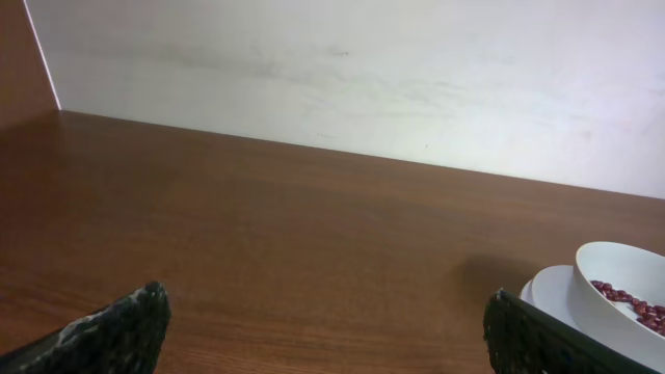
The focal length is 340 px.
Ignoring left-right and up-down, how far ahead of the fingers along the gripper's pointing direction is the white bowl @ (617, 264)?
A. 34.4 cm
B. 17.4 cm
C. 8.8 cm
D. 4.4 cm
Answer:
B.
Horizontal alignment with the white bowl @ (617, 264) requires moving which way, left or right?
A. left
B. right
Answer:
B.
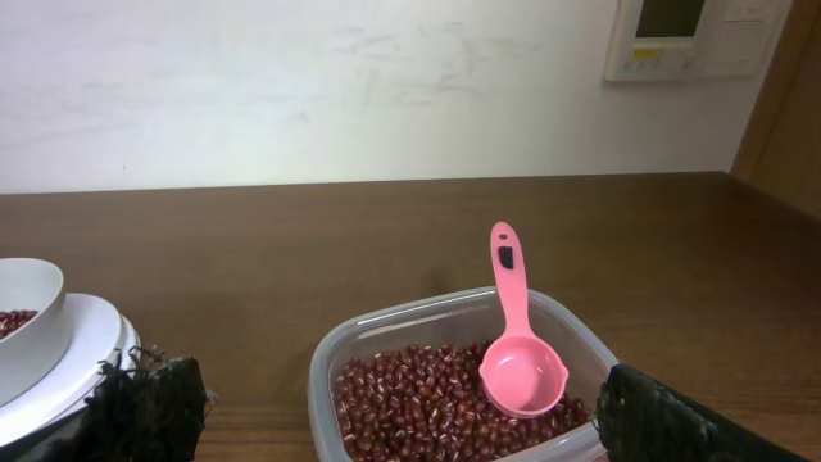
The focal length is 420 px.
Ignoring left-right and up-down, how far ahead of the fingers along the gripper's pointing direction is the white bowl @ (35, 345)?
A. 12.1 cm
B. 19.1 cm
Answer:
A.
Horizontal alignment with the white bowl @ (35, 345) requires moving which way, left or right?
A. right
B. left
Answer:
B.
